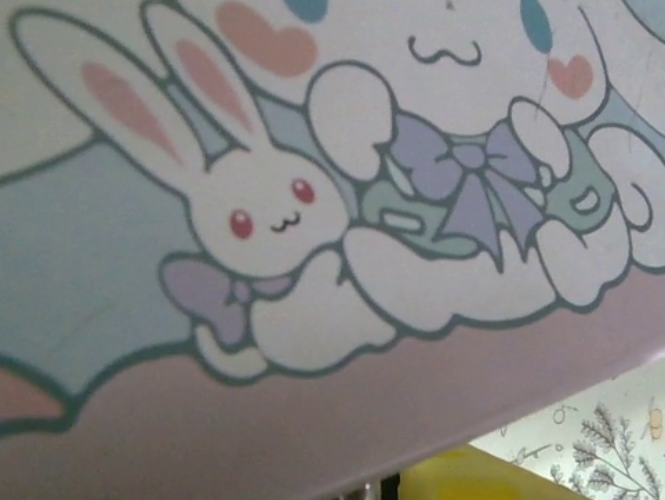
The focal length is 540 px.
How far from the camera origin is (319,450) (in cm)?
5.7

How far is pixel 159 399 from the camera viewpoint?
0.162ft

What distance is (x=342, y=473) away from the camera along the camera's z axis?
0.06 metres

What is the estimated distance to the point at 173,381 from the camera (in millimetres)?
50

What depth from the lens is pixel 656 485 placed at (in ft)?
0.76

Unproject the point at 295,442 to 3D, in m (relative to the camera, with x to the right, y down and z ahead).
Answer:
(-0.004, 0.020, 0.056)

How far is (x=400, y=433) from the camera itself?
62 millimetres

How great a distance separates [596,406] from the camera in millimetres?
212

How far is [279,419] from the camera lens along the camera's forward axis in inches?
2.16

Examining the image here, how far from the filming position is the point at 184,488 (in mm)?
50
